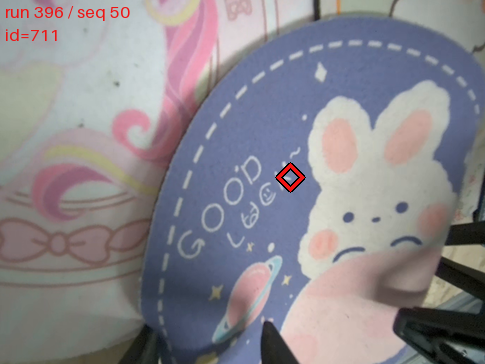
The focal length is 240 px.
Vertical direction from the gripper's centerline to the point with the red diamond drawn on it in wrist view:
up
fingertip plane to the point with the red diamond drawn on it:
2.1 cm
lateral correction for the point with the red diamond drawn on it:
right
